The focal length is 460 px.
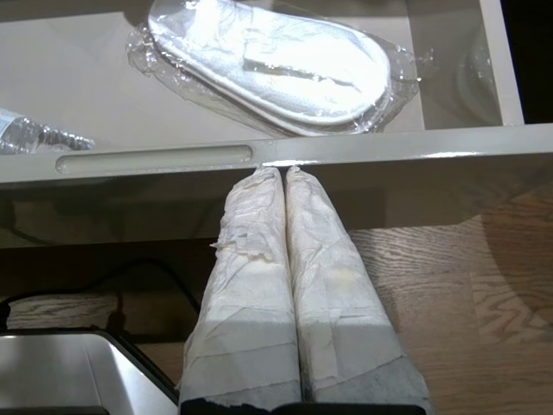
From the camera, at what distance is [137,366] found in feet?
1.883

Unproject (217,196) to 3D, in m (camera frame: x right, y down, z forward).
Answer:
(-0.043, -0.008, 0.328)

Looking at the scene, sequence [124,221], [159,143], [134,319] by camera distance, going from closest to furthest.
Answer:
[124,221]
[159,143]
[134,319]

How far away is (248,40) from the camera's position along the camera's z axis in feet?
1.618

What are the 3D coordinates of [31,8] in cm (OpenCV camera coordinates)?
(-29.9, -24.2, 53.9)

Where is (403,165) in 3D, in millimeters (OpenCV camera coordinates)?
(79, -26, 294)

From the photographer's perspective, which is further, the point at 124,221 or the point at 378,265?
the point at 378,265

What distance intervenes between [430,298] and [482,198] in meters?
0.507

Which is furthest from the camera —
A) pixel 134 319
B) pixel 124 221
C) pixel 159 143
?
pixel 134 319

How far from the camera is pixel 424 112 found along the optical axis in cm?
50.2

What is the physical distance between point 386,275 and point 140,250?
461mm

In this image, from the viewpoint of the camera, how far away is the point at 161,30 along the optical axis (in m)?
0.508

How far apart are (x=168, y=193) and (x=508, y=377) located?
2.494 ft

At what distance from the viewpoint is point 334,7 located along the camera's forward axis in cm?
54.3

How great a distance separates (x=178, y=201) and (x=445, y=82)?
0.284 meters

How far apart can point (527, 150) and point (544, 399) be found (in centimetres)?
72.0

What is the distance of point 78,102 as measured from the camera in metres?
0.512

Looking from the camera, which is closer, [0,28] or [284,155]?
[284,155]

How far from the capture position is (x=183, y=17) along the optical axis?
507mm

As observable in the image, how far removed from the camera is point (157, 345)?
2.674ft

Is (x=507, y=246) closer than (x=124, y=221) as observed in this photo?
No

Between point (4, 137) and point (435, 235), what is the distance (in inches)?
28.70

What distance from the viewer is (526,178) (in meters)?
0.332
